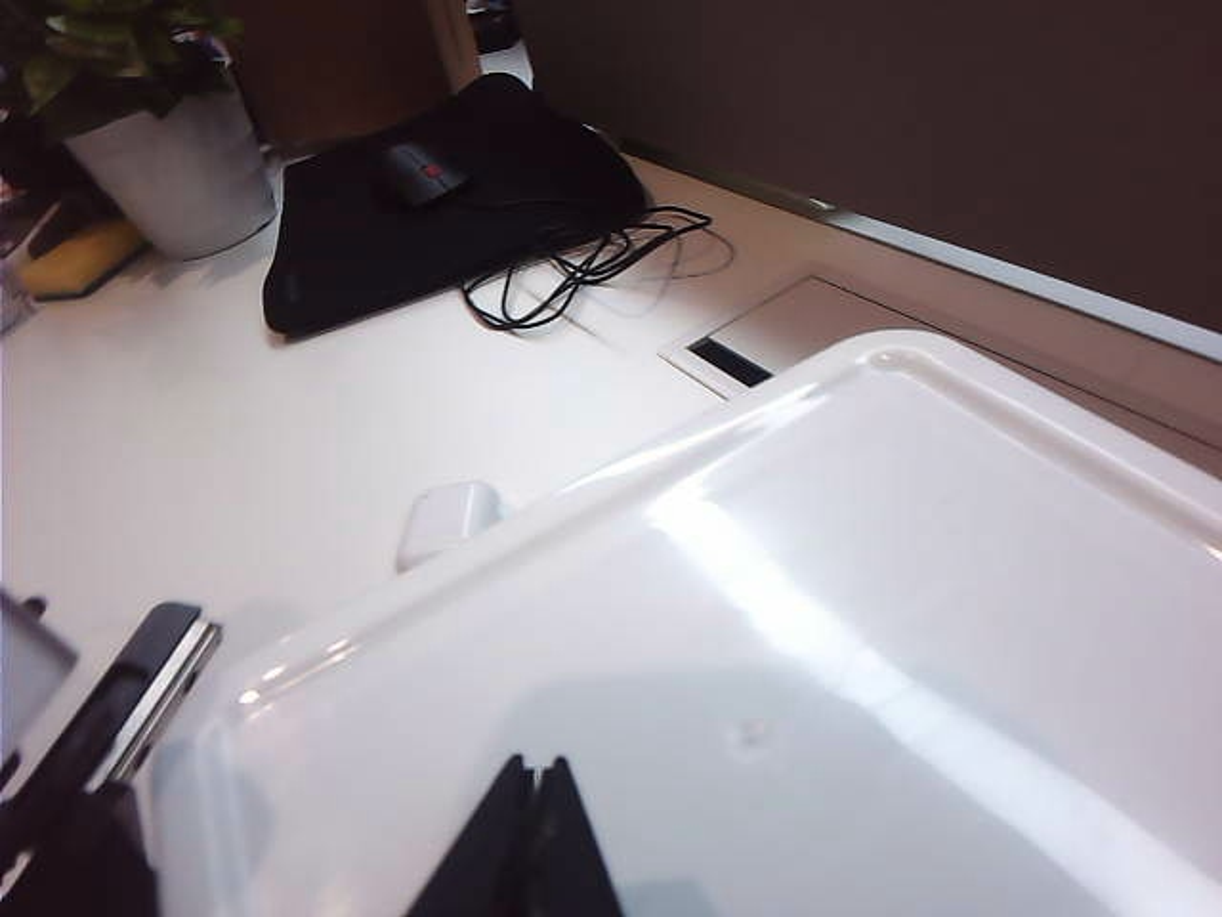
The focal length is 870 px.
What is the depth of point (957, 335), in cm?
44.1
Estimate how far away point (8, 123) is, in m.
0.824
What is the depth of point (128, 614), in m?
0.433
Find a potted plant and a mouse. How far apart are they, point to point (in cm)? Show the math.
Potted plant: pixel (121, 77), depth ≈ 64.4 cm
Mouse: pixel (417, 172), depth ≈ 67.9 cm
Gap in the image plane ≈ 21.9 cm
Depth gap = 67.9 − 64.4 = 3.5 cm
Straight-line distance = √(gap in the image plane² + depth gap²) = √(21.9² + 3.5²) = 22.2 cm
